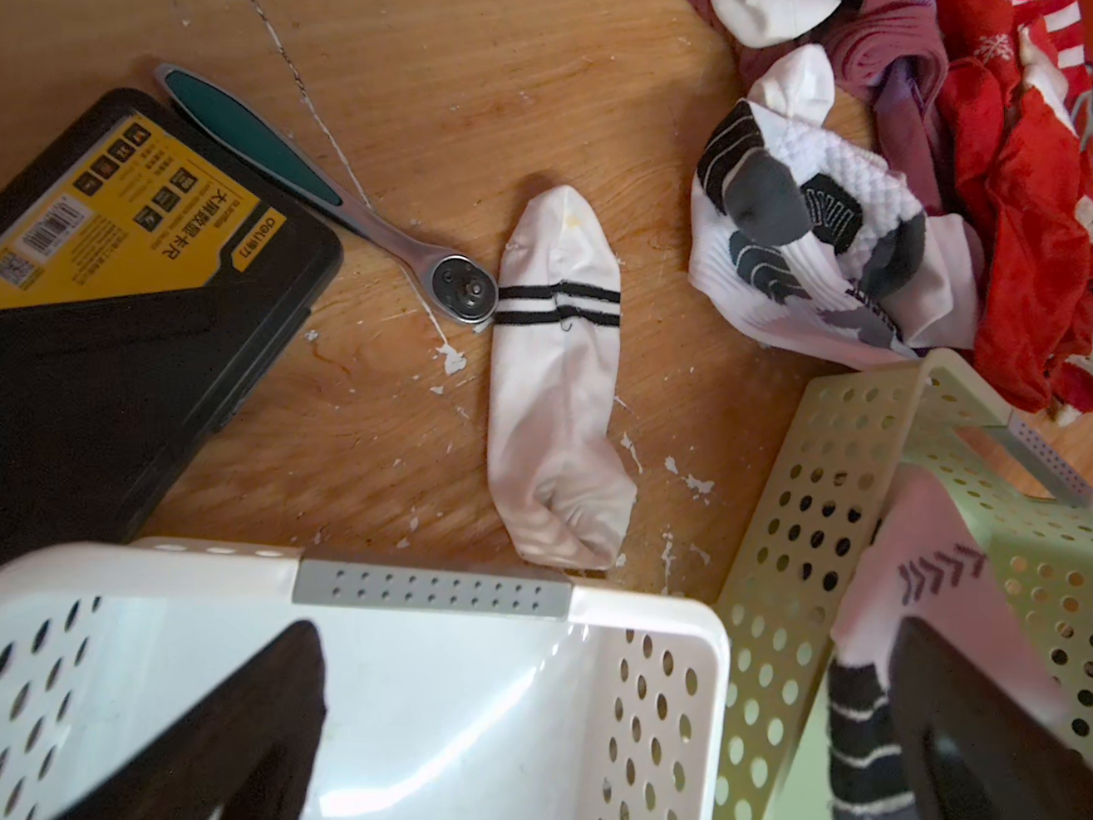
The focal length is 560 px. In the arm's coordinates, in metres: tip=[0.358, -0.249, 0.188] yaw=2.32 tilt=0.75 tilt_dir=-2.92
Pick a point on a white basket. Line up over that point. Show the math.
White basket: at (451, 722)
Going straight down, the gripper lands at: (442, 512)
Error right in the picture ~ 0.006 m
Error up in the picture ~ -0.080 m
Picture right, in the arm's axes = (cos(yaw), sin(yaw)) = (cos(2.32), sin(2.32)) = (-0.681, 0.732)
Picture up, in the arm's axes = (-sin(yaw), cos(yaw)) = (-0.732, -0.681)
Move = error right * picture right + error up * picture up = 0.006 * (-0.681, 0.732) + (-0.080) * (-0.732, -0.681) = (0.054, 0.059) m
New position = tip + move = (0.358, -0.249) + (0.054, 0.059) = (0.412, -0.190) m
Distance to move = sqrt(0.054**2 + 0.059**2) = 0.080 m
Lined up to begin with (within 0.02 m)? 0.080 >= 0.02, so no
